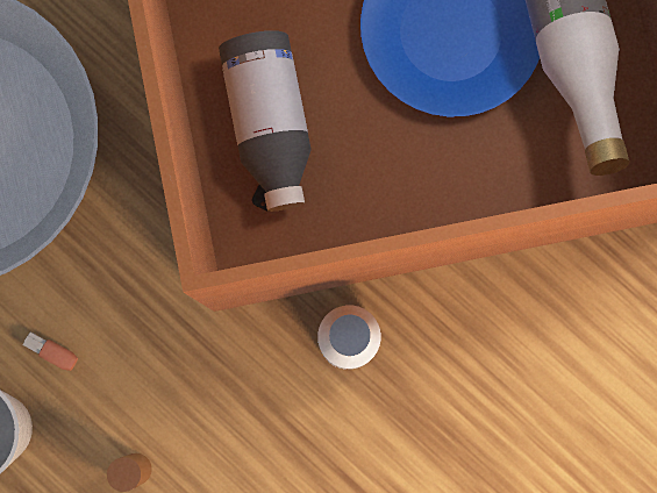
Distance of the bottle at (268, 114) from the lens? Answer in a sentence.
The camera is 100 centimetres from the bottle at (268, 114).

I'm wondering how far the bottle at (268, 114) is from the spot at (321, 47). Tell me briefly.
Close to 10 centimetres.

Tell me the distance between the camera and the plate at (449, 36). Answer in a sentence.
The plate at (449, 36) sits about 106 centimetres away.

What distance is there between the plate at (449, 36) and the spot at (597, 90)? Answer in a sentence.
The distance is about 15 centimetres.

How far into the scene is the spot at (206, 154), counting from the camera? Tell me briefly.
Close to 106 centimetres.

